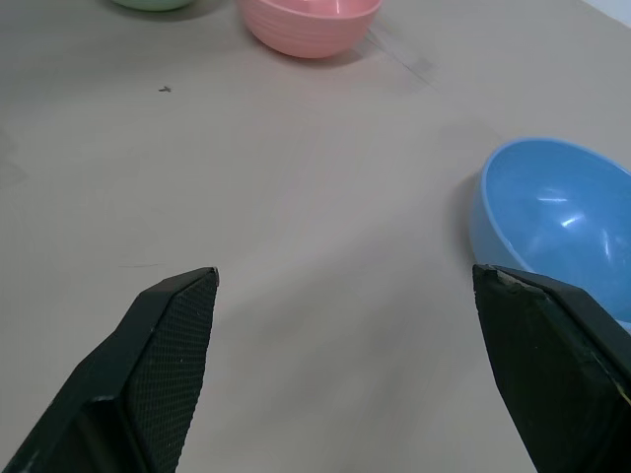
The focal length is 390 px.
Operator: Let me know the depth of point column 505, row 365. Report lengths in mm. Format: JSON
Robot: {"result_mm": 83}
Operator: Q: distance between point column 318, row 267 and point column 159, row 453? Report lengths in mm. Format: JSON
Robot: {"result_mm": 168}
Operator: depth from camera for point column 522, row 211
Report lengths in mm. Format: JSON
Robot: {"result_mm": 271}
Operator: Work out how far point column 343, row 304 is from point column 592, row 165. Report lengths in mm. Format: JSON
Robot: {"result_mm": 198}
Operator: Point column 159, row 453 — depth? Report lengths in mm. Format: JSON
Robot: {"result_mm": 65}
